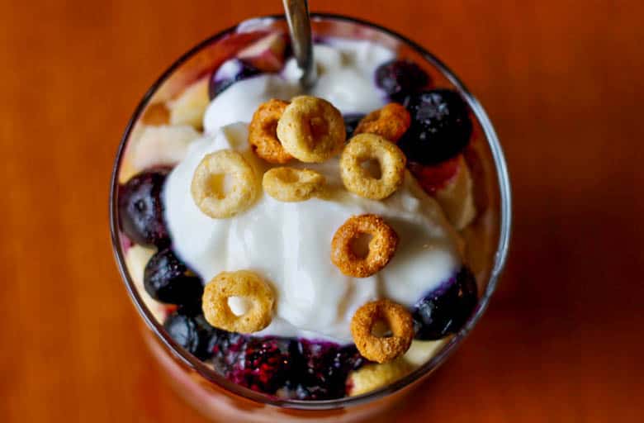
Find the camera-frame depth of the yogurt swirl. It's about 22.3 centimetres away.
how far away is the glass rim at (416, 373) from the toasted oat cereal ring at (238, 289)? roughly 3.7 centimetres
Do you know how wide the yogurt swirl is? Around 5.2 centimetres across.
